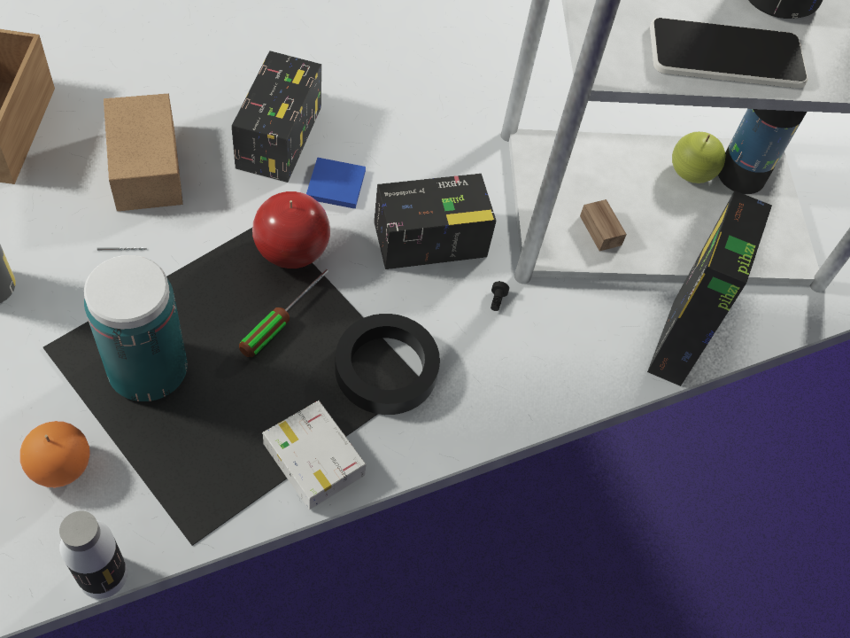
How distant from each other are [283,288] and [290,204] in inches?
3.85

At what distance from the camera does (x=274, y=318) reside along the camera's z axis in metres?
1.05

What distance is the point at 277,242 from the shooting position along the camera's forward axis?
105.6cm

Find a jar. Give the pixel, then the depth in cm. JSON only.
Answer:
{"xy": [135, 327], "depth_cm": 89.6}

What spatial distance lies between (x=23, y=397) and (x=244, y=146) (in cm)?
36.5

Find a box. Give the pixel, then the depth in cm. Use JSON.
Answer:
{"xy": [710, 287], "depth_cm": 94.3}

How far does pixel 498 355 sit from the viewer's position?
3.545 feet

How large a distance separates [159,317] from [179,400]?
5.26 inches

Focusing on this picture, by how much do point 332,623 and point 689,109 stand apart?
1.00 metres

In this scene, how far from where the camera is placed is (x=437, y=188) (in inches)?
43.63

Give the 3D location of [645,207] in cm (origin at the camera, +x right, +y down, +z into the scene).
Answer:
(26.1, -13.2, 119.6)

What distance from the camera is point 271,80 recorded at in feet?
3.82

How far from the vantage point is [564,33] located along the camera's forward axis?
136.7cm

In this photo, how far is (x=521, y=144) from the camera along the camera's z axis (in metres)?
1.23

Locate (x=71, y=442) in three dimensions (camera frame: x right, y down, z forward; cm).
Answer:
(-32.4, 11.3, 92.5)

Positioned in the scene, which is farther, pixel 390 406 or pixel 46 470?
pixel 390 406

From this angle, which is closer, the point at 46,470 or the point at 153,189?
the point at 46,470

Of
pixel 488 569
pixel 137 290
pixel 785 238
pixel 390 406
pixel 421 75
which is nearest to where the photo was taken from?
pixel 137 290

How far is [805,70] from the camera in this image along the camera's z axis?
36.51 inches
